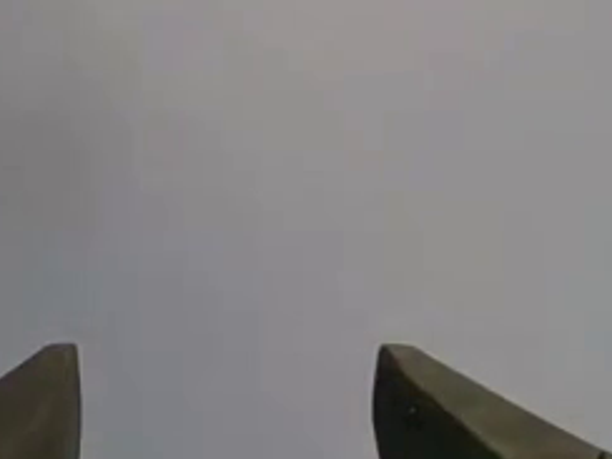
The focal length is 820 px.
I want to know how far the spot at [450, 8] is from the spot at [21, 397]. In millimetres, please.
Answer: 329mm
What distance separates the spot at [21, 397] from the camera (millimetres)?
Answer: 82mm
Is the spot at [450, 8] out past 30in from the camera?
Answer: No
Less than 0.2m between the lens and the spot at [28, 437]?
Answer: Yes
